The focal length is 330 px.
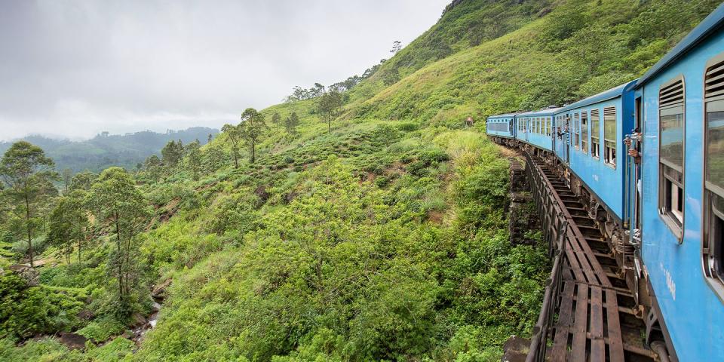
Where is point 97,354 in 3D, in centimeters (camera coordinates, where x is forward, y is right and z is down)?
(1237, -990, 648)

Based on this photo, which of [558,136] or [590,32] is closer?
[558,136]

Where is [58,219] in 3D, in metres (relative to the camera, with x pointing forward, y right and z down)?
(21.33, -19.61, 2.46)

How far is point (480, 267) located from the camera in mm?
9445

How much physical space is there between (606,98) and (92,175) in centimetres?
6370

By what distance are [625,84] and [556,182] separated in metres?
7.19

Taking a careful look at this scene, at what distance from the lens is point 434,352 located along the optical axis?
7.54 meters

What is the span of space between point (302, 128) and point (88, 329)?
4967cm

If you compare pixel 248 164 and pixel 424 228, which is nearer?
pixel 424 228

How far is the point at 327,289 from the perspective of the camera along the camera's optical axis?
9.88 metres

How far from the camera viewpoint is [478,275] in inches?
348

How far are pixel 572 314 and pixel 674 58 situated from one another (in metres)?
3.31

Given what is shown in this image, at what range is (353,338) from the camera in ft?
27.8

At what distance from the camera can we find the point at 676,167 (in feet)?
9.48

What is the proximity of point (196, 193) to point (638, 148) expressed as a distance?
1210 inches

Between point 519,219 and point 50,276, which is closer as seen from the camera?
point 519,219

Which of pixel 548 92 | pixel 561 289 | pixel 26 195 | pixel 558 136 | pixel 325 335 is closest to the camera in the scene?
pixel 561 289

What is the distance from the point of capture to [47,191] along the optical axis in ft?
112

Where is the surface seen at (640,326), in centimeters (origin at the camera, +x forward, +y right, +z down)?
(429, 362, 189)

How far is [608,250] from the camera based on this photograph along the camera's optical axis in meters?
6.68

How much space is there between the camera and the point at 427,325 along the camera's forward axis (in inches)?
334

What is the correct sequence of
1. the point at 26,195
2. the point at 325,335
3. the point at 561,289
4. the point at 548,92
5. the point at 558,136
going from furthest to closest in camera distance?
the point at 548,92 → the point at 26,195 → the point at 558,136 → the point at 325,335 → the point at 561,289

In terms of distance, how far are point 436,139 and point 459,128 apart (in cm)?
813
